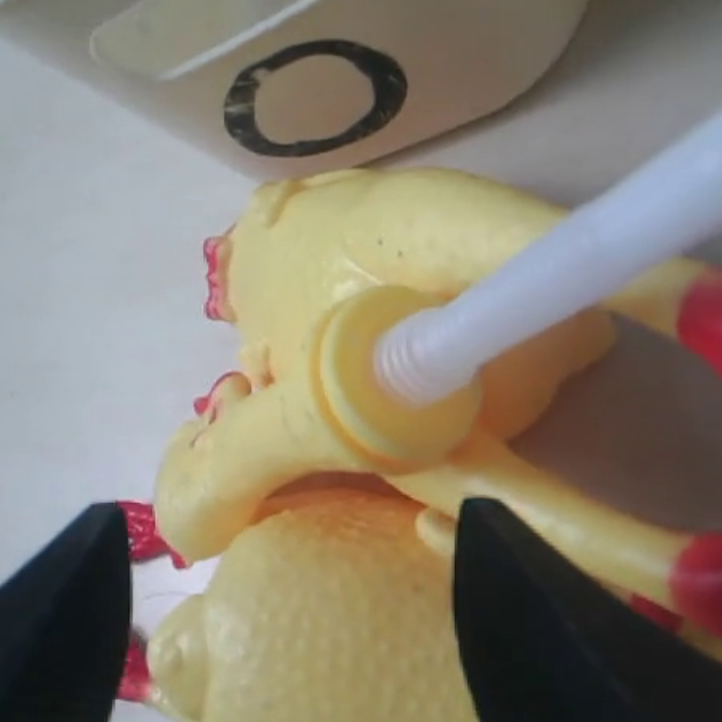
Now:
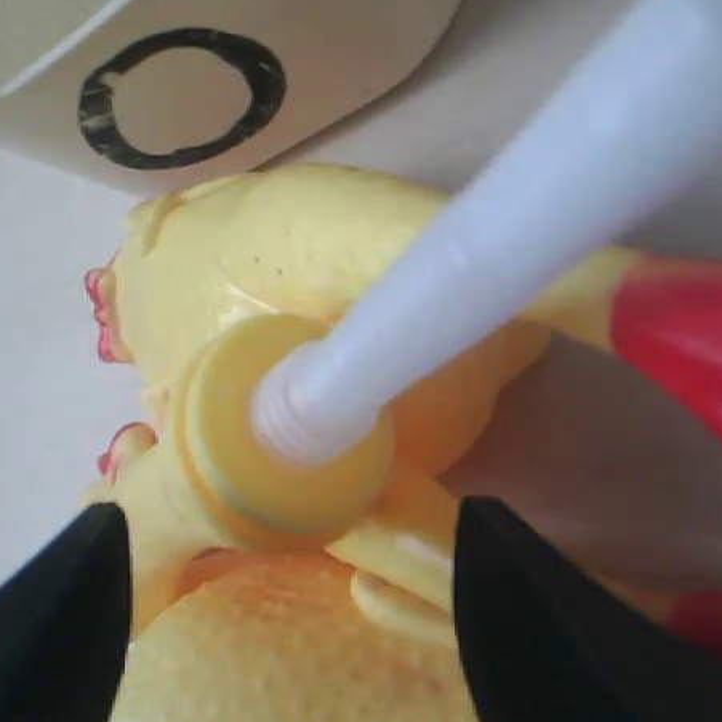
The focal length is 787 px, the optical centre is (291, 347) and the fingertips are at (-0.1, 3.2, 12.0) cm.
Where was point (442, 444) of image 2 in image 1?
[511, 419]
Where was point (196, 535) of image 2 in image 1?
[307, 455]
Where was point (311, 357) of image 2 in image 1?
[432, 319]
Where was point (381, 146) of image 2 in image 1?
[482, 158]
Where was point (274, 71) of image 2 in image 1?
[399, 83]
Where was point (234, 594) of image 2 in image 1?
[315, 519]
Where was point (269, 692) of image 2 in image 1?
[344, 593]
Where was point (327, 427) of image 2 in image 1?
[440, 373]
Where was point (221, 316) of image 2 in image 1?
[337, 286]
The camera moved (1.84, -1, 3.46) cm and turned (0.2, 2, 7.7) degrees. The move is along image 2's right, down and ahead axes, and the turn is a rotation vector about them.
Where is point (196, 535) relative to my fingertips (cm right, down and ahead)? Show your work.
Match in image 1: (307, 455)
Lens distortion: small
Corrected for the turn = (307, 455) rotated by (-0.2, -2, -7.7) degrees = (294, 456)
Disparity in x = 294 − 196 = 98 px
Pixels from centre = 294 − 291 = 3 px
Depth = (focal length × move right − pixels from centre × move ahead) ÷ disparity = (787 × 1.84 − 3 × 3.46) ÷ 98 = (1448.08 − 10.38) ÷ 98 = 1437.7 ÷ 98 = 14.7 cm
Right of the camera = (x − centre x) × depth ÷ focal length = (196 − 291) × 14.7 ÷ 787 = -1.8 cm
Down from the camera = (y − centre y) × depth ÷ focal length = (535 − 347) × 14.7 ÷ 787 = 3.5 cm
From the fingertips = (right, down, depth) − fingertips = (-1.8, 3.5, 14.7) − (-0.1, 3.2, 12.0) = (-1.7, 0.3, 2.7) cm
Is that point where the fingertips would close? no
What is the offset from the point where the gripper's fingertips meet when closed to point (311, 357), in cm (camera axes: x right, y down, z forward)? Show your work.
Match in image 1: (432, 319)
Lens distortion: small
Corrected for the turn = (432, 319) rotated by (-0.2, -2, -7.7) degrees = (399, 305)
Disparity in x = 399 − 311 = 88 px
Pixels from centre = 399 − 291 = 108 px
Depth = (focal length × move right − pixels from centre × move ahead) ÷ disparity = (787 × 1.84 − 108 × 3.46) ÷ 88 = (1448.08 − 373.68) ÷ 88 = 1074.4 ÷ 88 = 12.2 cm
Right of the camera = (x − centre x) × depth ÷ focal length = (311 − 291) × 12.2 ÷ 787 = 0.3 cm
Down from the camera = (y − centre y) × depth ÷ focal length = (357 − 347) × 12.2 ÷ 787 = 0.2 cm
From the fingertips = (right, down, depth) − fingertips = (0.3, 0.2, 12.2) − (-0.1, 3.2, 12.0) = (0.4, -3.0, 0.2) cm
Is that point where the fingertips would close? no
